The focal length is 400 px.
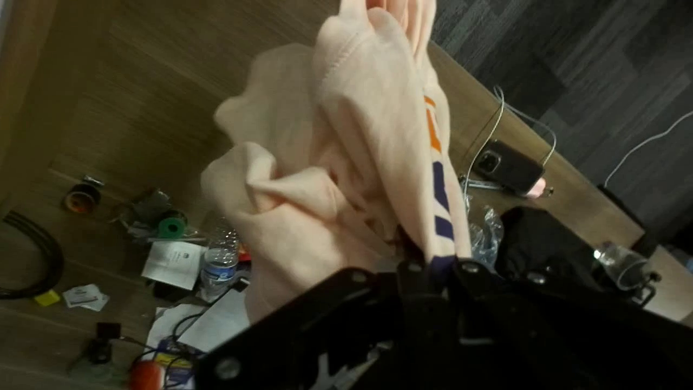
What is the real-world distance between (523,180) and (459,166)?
15.4 cm

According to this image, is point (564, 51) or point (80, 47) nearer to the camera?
point (80, 47)

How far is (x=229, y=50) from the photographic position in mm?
635

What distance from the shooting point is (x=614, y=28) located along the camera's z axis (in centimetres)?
157.8

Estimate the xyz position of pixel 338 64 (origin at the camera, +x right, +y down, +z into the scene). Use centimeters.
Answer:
(-0.4, -5.2, 15.6)

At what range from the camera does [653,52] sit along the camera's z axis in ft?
5.478

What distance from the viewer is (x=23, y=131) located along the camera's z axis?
41.9 centimetres

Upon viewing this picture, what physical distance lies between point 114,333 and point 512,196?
939mm

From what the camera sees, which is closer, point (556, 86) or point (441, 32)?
point (441, 32)

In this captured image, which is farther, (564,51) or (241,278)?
(564,51)

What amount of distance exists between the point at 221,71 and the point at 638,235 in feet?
3.818

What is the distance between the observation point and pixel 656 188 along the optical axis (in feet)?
6.869

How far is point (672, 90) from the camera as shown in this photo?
1788 millimetres

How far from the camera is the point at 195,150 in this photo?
705 mm

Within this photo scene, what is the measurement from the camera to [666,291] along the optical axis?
125.6 centimetres

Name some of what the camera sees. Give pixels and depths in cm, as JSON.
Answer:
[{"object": "shirt", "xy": [373, 135], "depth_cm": 15.0}, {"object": "black bag", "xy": [547, 249], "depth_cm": 93.3}]

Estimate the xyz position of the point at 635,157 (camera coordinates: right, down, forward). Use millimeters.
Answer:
(1409, -193, 1951)

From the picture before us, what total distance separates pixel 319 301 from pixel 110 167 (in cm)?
71.1
